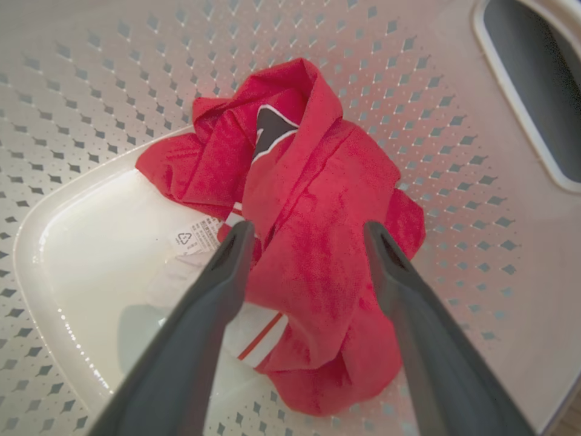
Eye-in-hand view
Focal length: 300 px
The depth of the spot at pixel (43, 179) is 17.2 cm.
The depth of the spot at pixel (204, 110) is 18.3 cm.
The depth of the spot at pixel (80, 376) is 19.6 cm.
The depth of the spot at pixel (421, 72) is 13.5 cm.
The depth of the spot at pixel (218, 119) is 18.3 cm.
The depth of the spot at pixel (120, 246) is 20.8 cm.
